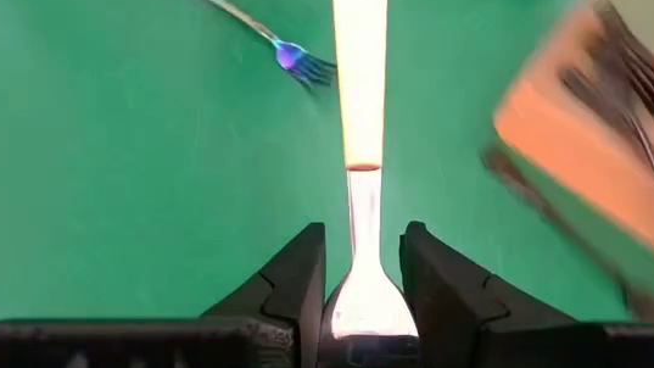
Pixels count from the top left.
Query: How far into the scene is the spot at (x=614, y=266), counting from the camera (centimetres)?
Result: 29.8 cm.
Query: Could you estimate how far the spot at (x=319, y=211) is from the camera (centimetres)?
Result: 29.7 cm.
Query: Can you tell how much farther the camera is from the spot at (x=312, y=156) than from the spot at (x=370, y=238) (centimetres)?
Result: 21.6 cm.
Query: What is the depth value of the spot at (x=403, y=110) (centimetres)?
Result: 32.7 cm.
Query: depth from camera for the spot at (x=295, y=74)
[centimetres]
Result: 33.1 cm.
